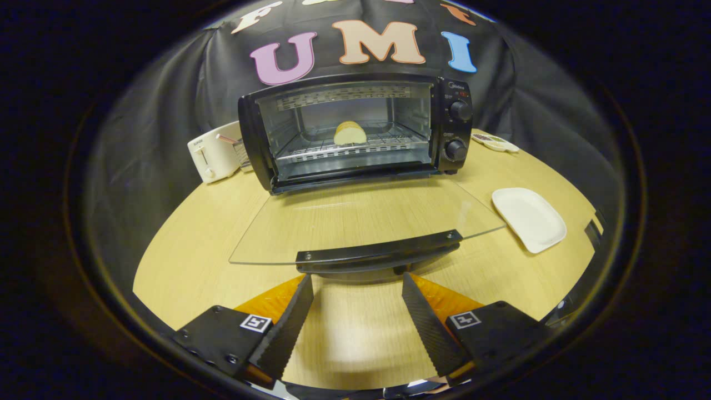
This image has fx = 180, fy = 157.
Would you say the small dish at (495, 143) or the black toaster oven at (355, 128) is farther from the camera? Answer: The small dish is more distant.
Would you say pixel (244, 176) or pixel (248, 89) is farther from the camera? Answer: Pixel (248, 89) is more distant.
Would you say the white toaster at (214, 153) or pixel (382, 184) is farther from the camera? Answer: The white toaster at (214, 153) is more distant.
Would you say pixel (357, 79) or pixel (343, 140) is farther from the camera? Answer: Pixel (343, 140) is more distant.
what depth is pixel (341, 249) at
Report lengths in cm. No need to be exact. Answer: Pixel (341, 249) sits about 15 cm away.
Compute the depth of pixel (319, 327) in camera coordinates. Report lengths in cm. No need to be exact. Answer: Approximately 12 cm.
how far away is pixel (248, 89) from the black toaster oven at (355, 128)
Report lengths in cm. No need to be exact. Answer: approx 72 cm
